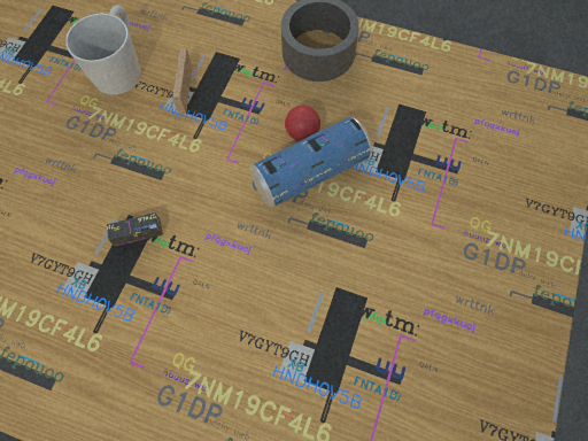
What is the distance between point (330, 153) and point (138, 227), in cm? Around 22.5 cm.
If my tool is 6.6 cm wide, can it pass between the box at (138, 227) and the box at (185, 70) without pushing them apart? Yes.
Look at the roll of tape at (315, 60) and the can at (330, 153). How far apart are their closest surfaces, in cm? Around 8.3 cm.
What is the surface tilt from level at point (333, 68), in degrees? Around 90°.
